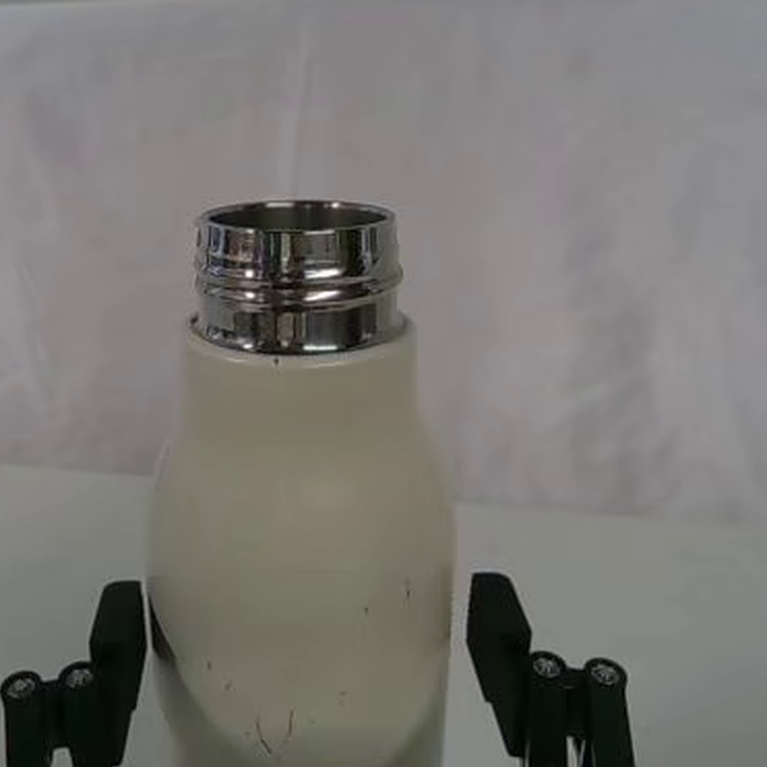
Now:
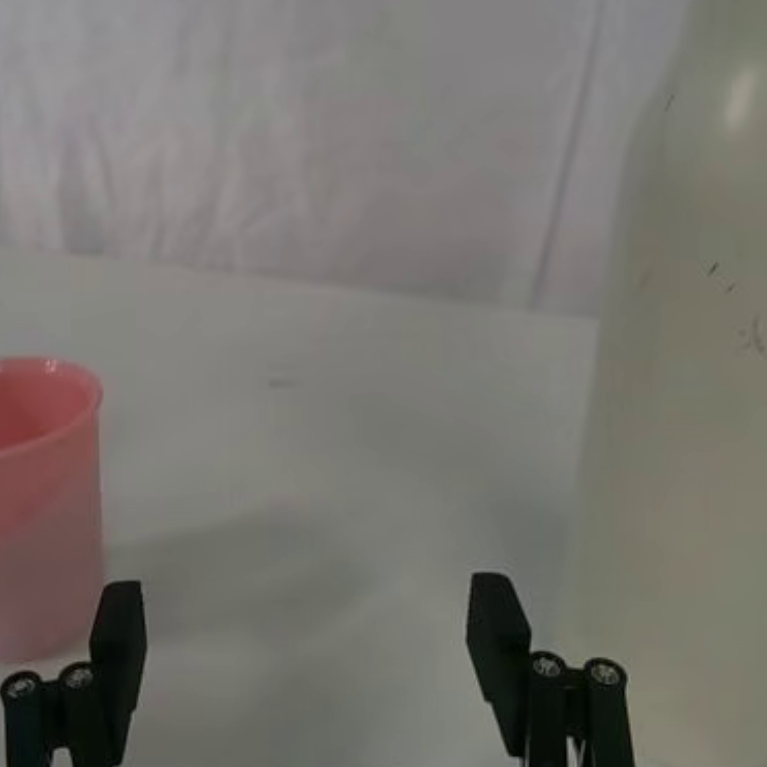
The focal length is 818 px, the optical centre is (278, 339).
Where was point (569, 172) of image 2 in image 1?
hidden
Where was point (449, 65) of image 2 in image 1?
[162, 236]
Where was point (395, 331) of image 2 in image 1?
[111, 526]
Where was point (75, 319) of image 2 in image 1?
out of view
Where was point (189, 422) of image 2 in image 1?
out of view
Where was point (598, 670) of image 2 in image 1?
on the gripper
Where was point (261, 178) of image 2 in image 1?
out of view
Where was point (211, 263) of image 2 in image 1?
out of view
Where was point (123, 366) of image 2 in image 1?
out of view
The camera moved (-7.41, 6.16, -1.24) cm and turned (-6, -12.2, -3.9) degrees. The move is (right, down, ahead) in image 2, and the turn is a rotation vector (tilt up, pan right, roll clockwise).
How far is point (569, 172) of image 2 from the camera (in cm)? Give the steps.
Same point in image 1: hidden, so can't triangulate
Depth ≈ 56.7 cm
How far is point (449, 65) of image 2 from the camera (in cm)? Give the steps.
Same point in image 1: (162, 236)
Lens distortion: small
With the camera's turn undone = (162, 236) rotated by (6, 12.2, 3.9) degrees = (347, 146)
Shift in x = 347 − 449 = -102 px
Pixels from centre = 347 − 278 = 69 px
Depth = (focal length × move right − pixels from centre × move ahead) ÷ shift = (818 × (-7.41) − 69 × (-1.24)) ÷ (-102) = (-6061.38 − (-85.56)) ÷ (-102) = -5975.82 ÷ (-102) = 58.6 cm
